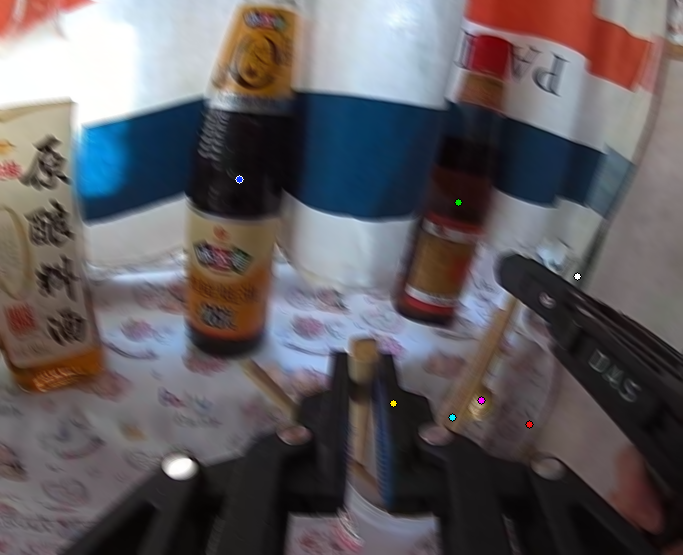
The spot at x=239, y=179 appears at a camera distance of 0.187m.
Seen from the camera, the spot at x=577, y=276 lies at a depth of 0.342m.
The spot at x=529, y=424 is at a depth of 0.388m.
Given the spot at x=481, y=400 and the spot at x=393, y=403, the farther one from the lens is the spot at x=481, y=400.
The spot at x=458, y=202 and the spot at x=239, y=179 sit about 0.173m from each other.
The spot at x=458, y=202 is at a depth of 0.277m.
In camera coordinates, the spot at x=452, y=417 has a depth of 0.256m.
